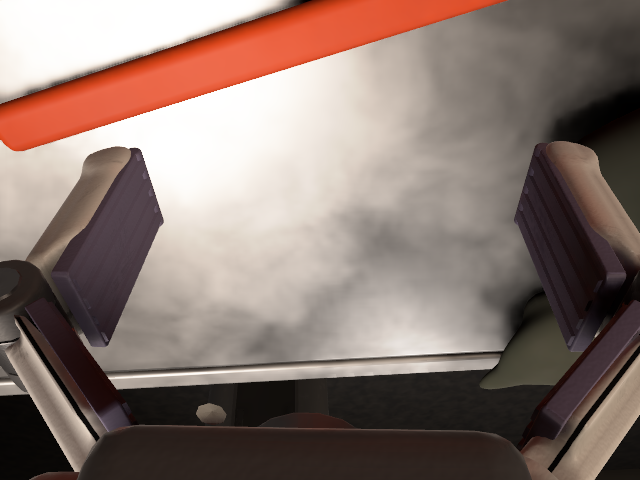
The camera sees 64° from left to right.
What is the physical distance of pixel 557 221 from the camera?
113 mm

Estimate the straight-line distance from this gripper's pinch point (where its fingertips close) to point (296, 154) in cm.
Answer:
11.8

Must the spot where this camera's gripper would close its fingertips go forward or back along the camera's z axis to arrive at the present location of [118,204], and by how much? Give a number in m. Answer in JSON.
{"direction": "back", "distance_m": 0.019}

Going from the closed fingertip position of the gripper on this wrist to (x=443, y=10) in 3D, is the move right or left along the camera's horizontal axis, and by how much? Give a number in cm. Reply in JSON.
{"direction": "right", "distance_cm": 4.3}

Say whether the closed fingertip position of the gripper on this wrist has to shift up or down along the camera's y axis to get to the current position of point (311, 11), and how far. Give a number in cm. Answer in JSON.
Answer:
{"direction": "up", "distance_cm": 7.1}

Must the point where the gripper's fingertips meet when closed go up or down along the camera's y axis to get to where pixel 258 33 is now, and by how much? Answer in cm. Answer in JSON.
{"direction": "up", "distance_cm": 6.4}

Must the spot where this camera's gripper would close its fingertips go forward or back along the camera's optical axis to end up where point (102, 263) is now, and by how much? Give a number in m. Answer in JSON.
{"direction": "back", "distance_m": 0.025}

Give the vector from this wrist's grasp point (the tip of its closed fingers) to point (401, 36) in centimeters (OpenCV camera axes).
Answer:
(3.0, -6.9, 7.7)

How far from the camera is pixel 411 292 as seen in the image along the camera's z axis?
32.3cm

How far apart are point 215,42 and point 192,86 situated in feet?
0.068

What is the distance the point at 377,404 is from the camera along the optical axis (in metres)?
2.091

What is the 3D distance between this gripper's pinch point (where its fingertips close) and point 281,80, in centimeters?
10.5

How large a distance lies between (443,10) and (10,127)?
0.184m

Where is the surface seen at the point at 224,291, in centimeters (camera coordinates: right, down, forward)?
(-5.8, 3.1, 31.5)

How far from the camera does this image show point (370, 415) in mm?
2151

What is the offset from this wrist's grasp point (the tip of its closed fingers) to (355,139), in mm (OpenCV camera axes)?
(13, -33, 110)

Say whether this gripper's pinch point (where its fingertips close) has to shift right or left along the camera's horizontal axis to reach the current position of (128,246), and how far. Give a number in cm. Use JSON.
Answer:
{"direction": "left", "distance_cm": 4.9}

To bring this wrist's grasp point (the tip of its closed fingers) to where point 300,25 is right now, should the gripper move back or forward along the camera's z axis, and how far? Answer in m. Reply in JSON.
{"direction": "forward", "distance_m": 0.061}

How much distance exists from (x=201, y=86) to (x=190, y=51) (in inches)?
0.56

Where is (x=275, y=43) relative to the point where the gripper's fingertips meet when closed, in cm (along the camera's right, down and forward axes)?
(-2.1, -6.1, 6.5)
